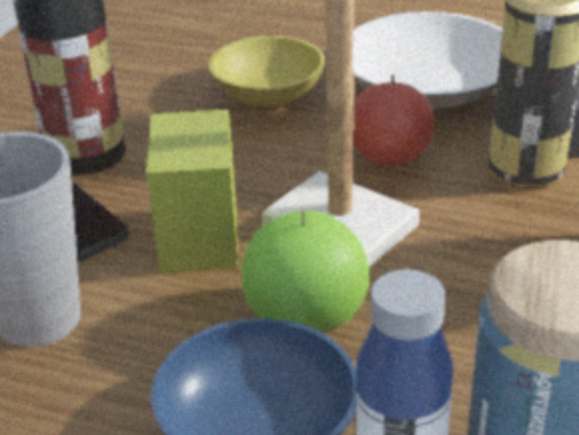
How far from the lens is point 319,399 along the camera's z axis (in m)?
0.553

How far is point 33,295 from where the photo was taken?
1.903ft

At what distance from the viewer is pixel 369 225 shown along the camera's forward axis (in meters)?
0.669

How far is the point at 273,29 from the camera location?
3.118 ft

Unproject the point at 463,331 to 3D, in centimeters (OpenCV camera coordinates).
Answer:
(10.2, 6.7, 60.5)

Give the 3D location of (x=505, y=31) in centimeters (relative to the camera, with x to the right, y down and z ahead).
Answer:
(13.9, -12.0, 67.6)

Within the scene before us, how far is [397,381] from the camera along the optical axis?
43.3 centimetres

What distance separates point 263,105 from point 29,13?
0.203 m

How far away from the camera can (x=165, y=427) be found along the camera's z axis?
1.666 feet

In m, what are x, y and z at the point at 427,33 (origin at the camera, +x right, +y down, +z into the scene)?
(0.117, -0.156, 0.889)

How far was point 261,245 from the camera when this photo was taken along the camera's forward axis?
22.78 inches

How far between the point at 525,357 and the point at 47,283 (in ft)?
0.926

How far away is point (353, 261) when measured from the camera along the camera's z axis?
22.65 inches

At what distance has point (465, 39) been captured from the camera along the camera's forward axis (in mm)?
879
